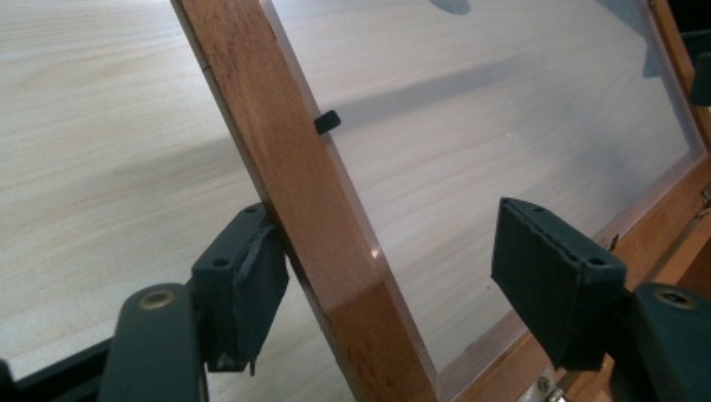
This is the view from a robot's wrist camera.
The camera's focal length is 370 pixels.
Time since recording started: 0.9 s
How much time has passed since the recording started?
0.9 seconds have passed since the recording started.

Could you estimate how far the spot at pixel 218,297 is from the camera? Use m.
About 0.065 meters.

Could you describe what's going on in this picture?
A gripper with two dark jaws is positioned over a reddish-brown wooden frame holding a clear, see-through panel. The frame sits above a pale surface with a wood-grain pattern, and some metal hardware is visible near the lower right.

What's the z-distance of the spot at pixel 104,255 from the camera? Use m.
About 0.143 meters.

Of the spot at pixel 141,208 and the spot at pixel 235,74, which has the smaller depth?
The spot at pixel 235,74.

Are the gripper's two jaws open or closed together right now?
The two jaws are open, with a clear gap between them.

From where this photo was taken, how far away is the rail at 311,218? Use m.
About 0.081 meters.

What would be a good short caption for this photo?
Gripper jaws at a wooden-framed clear panel

